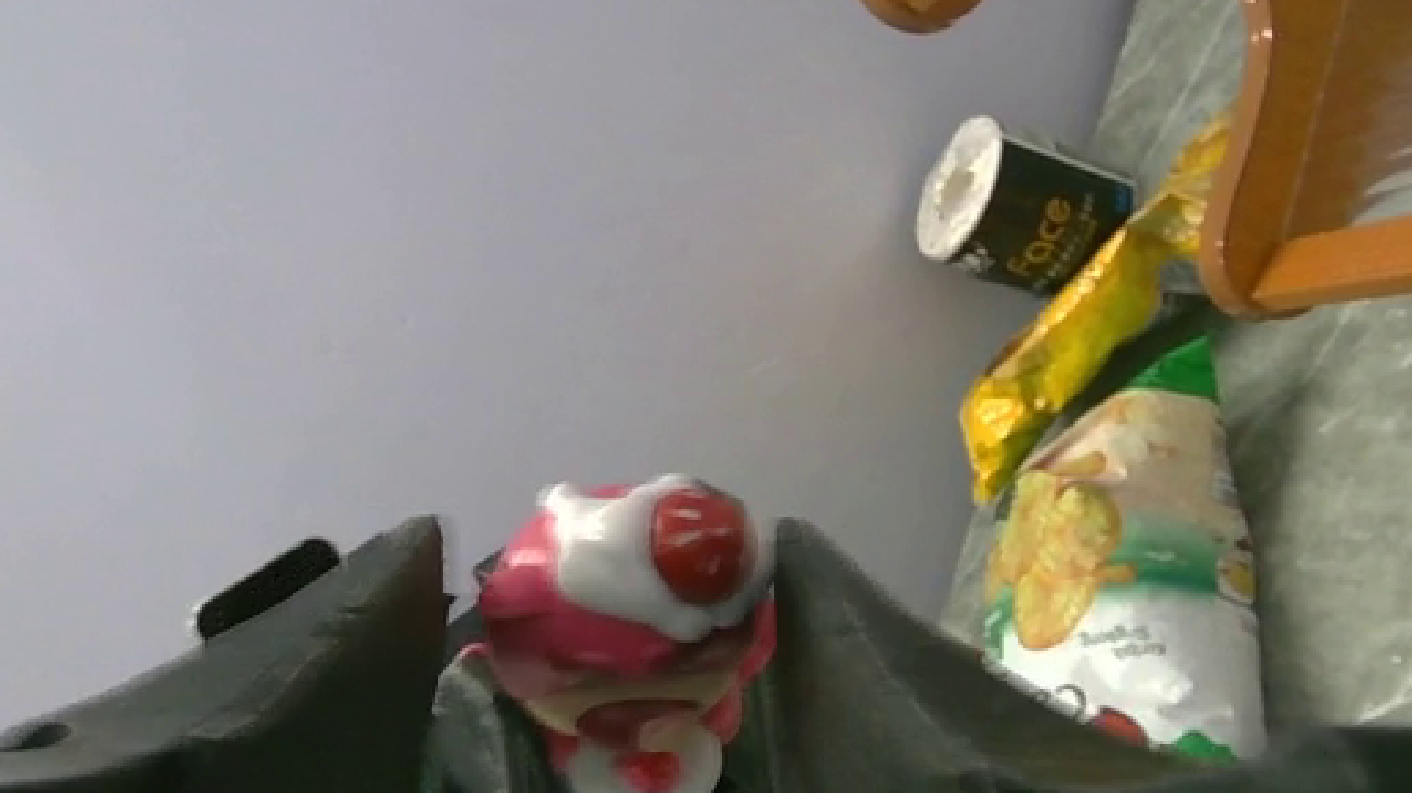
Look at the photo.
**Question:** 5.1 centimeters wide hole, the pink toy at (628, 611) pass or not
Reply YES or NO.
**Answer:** YES.

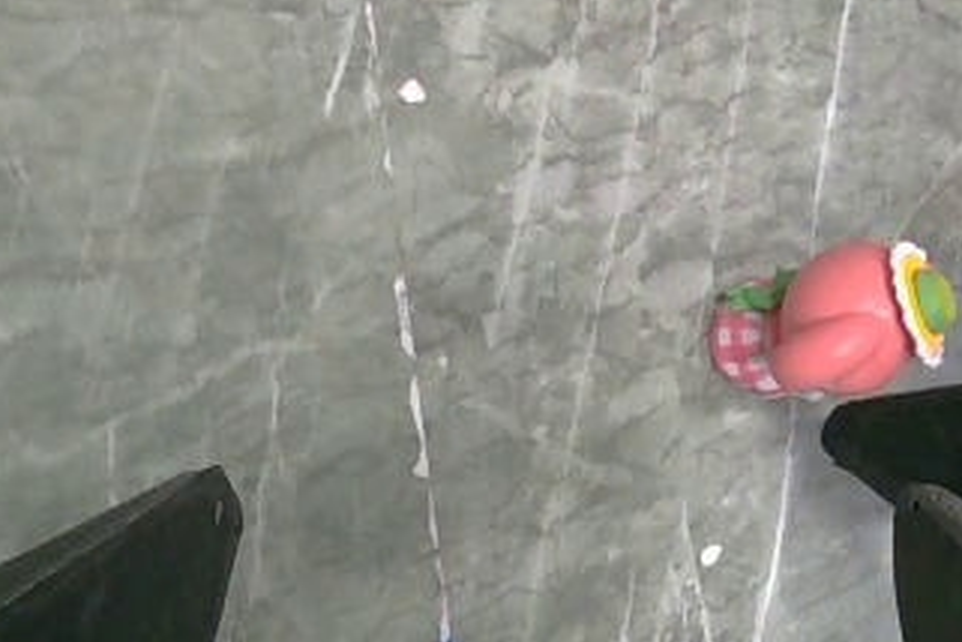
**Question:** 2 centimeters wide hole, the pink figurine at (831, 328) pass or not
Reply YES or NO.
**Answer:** NO.

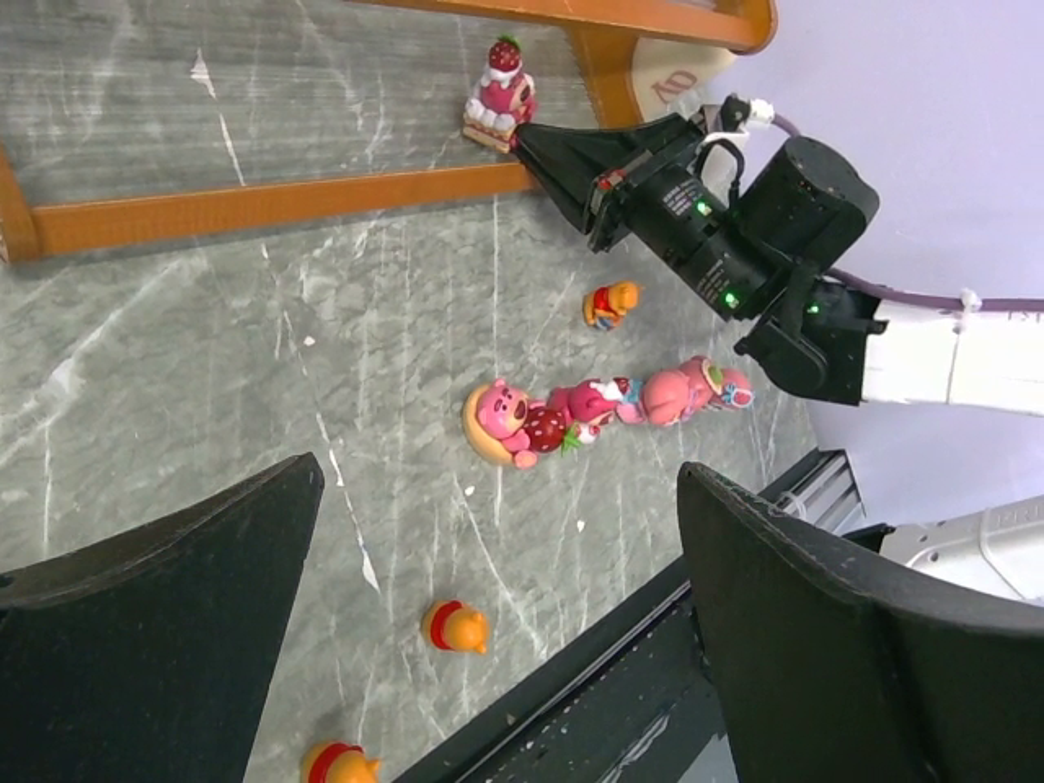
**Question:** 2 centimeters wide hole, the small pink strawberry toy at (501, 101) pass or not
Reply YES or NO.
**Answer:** NO.

